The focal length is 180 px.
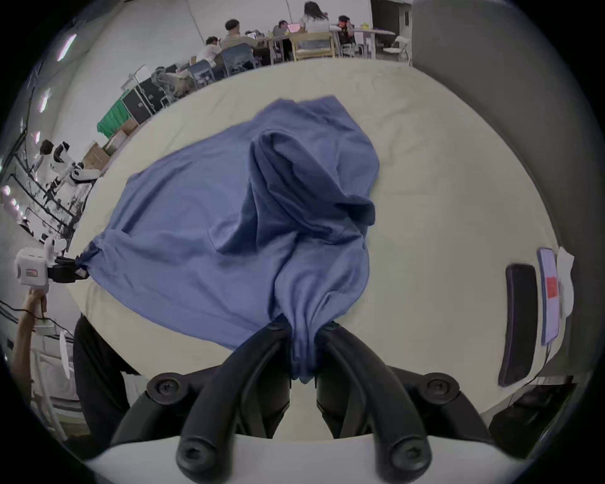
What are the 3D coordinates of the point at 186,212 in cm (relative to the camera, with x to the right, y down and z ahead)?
(-16.0, -4.2, 21.4)

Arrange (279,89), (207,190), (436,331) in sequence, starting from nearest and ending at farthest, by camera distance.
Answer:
(436,331)
(207,190)
(279,89)

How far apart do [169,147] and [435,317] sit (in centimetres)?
70.9

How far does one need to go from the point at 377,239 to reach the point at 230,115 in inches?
20.02

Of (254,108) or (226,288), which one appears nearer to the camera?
(226,288)

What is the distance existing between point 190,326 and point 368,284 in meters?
0.191

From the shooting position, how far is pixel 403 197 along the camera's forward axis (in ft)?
0.668

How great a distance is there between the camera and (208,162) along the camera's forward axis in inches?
10.52

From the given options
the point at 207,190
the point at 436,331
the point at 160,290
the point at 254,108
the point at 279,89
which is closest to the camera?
the point at 436,331

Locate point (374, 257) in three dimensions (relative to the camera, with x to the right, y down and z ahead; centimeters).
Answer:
(7.6, 1.6, 17.9)

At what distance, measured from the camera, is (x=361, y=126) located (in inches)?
11.03

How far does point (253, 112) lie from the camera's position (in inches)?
14.84

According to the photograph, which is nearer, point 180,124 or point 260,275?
point 260,275

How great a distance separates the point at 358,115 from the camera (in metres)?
0.302

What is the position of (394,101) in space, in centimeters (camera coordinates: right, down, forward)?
(23.6, -36.0, 32.5)

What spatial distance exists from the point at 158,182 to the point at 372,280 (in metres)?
0.382

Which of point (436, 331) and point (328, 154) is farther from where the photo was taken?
point (328, 154)

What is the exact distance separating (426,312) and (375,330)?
0.189 feet

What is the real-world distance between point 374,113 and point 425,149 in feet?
0.469

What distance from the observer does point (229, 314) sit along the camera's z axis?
0.152 metres

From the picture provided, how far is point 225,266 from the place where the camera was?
0.170m

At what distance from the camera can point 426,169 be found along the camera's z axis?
0.714 feet

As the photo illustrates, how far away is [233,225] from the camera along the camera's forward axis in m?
0.190
